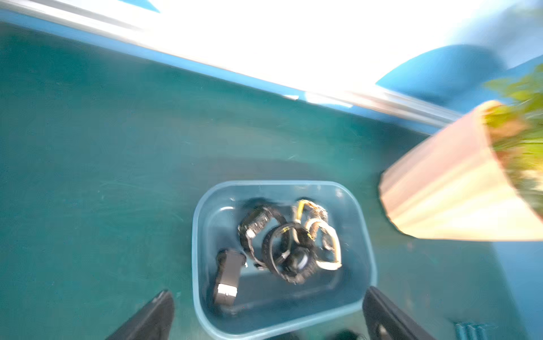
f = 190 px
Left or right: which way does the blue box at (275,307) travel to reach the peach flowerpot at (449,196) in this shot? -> right
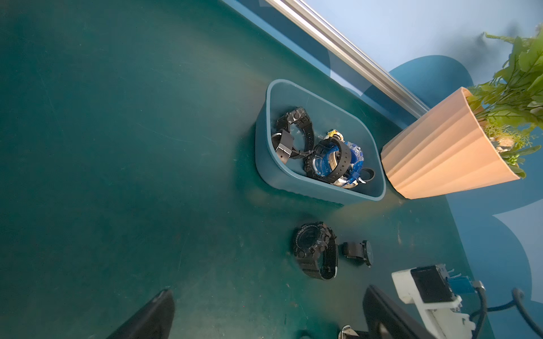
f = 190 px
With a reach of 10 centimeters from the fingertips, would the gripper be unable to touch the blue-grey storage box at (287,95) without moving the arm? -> yes
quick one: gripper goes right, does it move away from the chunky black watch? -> no
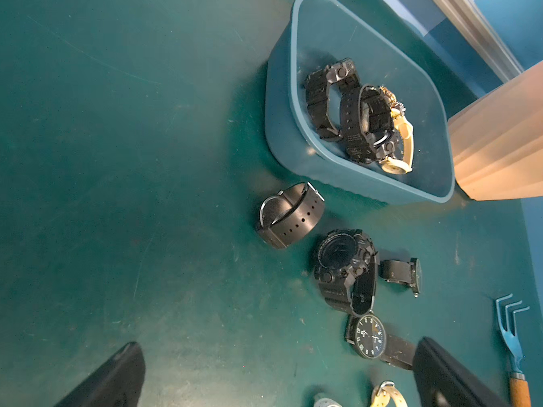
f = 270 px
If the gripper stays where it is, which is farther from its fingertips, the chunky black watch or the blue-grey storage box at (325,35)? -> the blue-grey storage box
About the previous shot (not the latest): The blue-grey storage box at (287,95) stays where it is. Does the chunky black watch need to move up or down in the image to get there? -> up
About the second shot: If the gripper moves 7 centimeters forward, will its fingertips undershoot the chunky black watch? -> yes
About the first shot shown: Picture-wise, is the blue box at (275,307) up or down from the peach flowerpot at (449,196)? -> down
